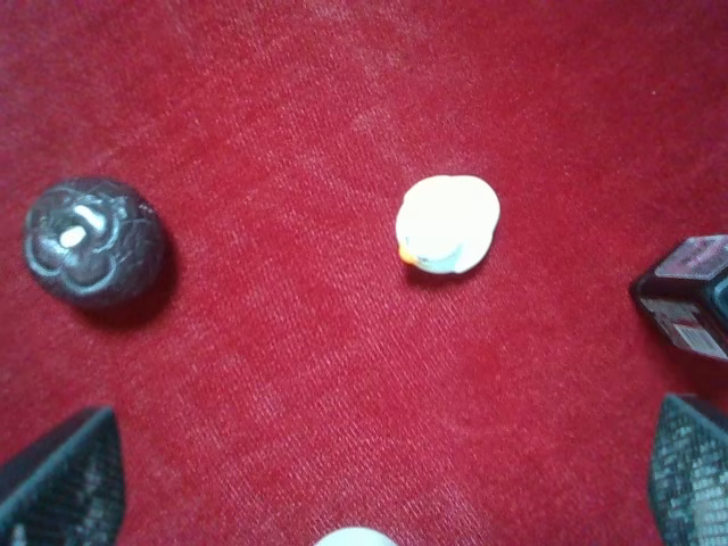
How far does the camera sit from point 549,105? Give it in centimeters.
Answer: 34.2 cm
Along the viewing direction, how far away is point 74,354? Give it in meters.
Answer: 0.341 m
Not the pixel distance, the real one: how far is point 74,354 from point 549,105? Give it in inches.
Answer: 10.4 in
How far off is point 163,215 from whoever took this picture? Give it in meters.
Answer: 0.341 m
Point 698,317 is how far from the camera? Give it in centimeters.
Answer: 28.1 cm
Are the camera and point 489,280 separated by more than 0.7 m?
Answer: nope
